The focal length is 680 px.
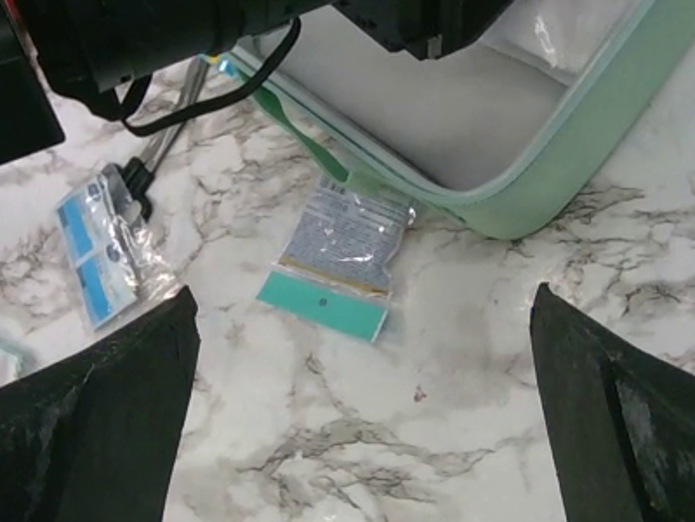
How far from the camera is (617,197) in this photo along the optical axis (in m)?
0.330

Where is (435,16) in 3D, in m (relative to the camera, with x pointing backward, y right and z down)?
(-0.247, 0.033, -0.091)

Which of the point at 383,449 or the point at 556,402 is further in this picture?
the point at 383,449

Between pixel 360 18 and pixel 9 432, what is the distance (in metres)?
0.220

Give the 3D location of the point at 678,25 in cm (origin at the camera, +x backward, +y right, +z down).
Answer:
(-28.9, 14.8, -10.5)

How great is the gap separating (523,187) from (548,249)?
7.2 cm

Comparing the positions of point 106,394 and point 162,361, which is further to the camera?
point 162,361

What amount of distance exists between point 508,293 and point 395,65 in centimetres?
15.1

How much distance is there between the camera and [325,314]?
38.7 centimetres

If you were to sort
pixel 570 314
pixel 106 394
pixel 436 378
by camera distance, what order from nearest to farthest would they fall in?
pixel 106 394 < pixel 570 314 < pixel 436 378

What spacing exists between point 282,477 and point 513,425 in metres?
0.141

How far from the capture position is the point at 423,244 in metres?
0.380

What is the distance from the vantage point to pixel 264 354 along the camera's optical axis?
0.422m

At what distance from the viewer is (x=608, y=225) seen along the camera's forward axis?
0.331 m

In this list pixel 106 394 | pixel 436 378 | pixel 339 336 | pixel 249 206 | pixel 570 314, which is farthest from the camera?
pixel 249 206

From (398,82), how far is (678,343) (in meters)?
0.208

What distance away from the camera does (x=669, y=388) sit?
0.294ft

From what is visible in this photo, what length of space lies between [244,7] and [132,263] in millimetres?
308

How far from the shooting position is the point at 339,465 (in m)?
0.385

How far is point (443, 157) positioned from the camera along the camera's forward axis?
375 millimetres

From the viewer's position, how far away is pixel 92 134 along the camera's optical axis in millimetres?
533

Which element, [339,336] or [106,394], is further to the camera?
[339,336]

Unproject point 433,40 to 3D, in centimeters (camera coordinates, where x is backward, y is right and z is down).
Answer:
(-25.0, 3.2, -8.2)
